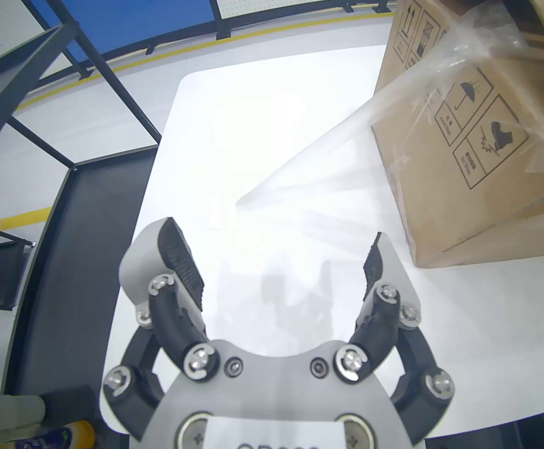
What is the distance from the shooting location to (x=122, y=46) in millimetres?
1724

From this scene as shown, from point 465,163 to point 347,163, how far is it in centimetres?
15.7

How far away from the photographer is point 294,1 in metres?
1.636

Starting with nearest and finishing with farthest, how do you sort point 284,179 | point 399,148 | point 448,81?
1. point 448,81
2. point 399,148
3. point 284,179

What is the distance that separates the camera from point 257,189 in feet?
0.929

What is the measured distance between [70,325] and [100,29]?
2.516 metres

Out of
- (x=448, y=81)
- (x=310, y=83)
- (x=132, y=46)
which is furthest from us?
(x=132, y=46)

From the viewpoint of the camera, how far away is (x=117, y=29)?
5.308 ft

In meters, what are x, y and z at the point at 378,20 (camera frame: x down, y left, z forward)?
(-1.799, -0.884, 1.637)

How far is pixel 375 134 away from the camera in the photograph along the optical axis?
0.290 m

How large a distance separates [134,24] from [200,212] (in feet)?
8.115

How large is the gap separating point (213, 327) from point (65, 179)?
77.4cm

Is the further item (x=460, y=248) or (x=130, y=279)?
(x=460, y=248)

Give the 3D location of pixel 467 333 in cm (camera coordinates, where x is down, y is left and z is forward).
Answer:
(10.4, -18.0, 17.8)

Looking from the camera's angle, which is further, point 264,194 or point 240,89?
point 240,89

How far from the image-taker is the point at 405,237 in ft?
0.744

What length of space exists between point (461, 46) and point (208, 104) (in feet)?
1.243

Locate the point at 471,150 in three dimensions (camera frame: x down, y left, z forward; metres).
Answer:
(-0.049, -0.129, 0.127)

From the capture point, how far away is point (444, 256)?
0.568ft

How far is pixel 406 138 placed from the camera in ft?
0.685

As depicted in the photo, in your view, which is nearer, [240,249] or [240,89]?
[240,249]

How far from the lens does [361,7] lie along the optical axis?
1.750 metres

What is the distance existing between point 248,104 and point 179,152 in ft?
0.500
